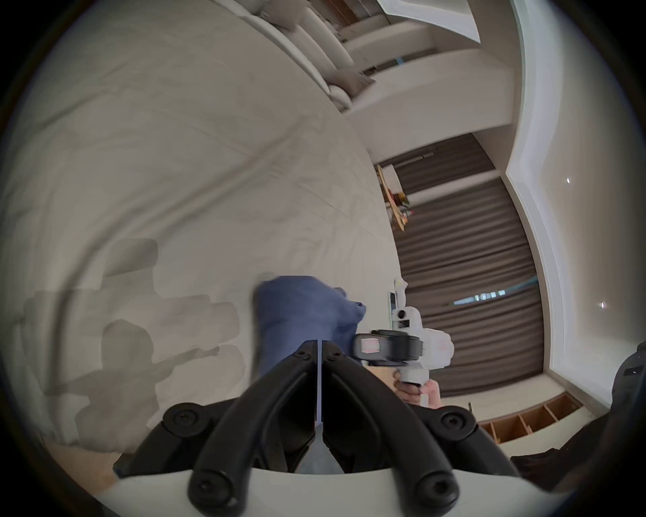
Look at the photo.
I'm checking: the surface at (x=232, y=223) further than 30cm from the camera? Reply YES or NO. NO
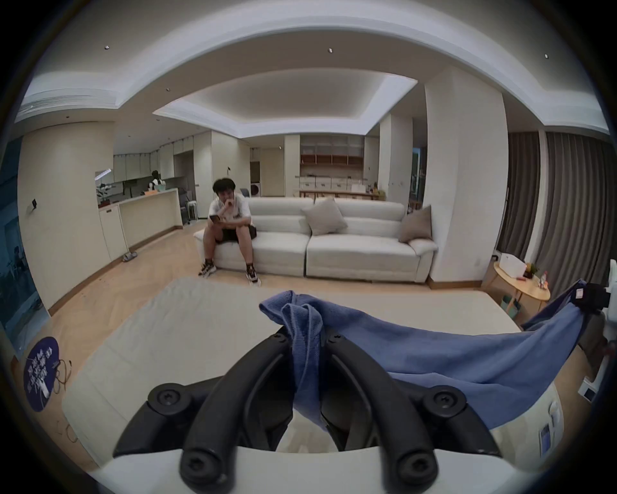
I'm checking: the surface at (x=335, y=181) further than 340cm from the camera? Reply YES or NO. YES
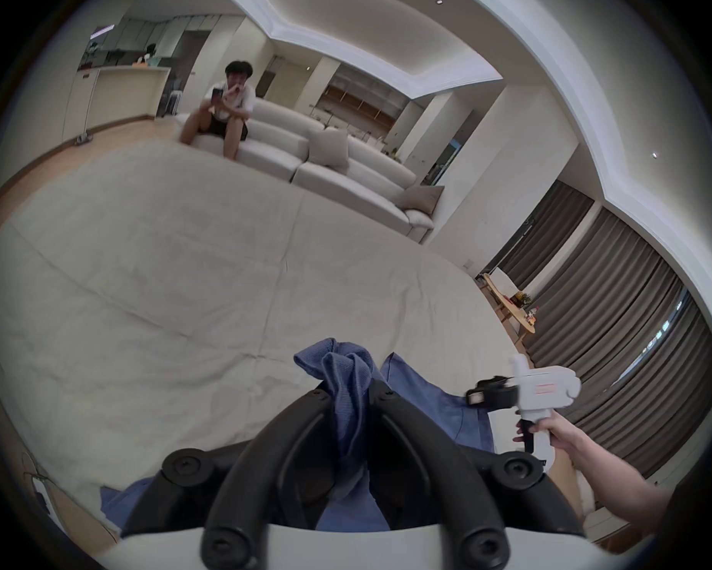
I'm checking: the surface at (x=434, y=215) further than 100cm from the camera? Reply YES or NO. YES
